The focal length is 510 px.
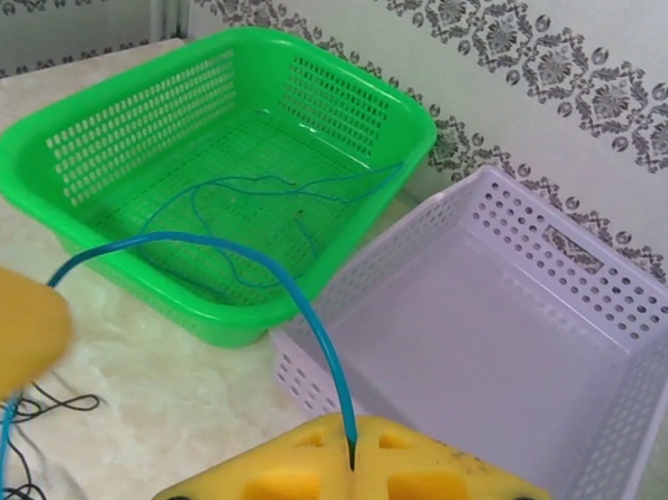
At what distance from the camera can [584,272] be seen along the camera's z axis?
1.721ft

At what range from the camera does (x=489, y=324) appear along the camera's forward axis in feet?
1.653

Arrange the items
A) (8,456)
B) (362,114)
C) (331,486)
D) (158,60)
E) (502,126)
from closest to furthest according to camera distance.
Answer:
(331,486)
(8,456)
(158,60)
(502,126)
(362,114)

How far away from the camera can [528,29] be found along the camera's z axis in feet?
1.532

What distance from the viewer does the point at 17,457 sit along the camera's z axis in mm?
332

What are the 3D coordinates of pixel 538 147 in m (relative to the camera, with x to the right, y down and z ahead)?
(0.209, -0.105, 0.511)

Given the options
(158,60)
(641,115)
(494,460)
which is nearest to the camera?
(494,460)

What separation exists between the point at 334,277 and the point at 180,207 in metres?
0.197

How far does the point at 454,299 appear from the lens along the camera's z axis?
51.3cm

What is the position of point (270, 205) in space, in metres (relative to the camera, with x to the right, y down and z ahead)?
(-0.066, -0.047, 0.536)

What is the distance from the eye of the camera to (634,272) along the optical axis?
0.490 metres

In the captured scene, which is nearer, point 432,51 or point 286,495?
point 286,495

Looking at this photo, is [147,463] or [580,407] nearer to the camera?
[147,463]

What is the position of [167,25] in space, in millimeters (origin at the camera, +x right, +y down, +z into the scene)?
(-242, -329, 750)

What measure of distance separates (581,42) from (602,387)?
1.068 feet

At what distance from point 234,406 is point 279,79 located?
15.62 inches

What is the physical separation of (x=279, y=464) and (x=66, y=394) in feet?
1.150

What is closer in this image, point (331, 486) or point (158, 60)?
point (331, 486)

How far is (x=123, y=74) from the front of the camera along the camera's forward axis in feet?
1.515

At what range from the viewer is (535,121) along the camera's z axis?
50.2 cm

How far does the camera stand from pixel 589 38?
43.7cm

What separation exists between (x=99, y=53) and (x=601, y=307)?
719mm

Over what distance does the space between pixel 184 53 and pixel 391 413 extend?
1.301 ft
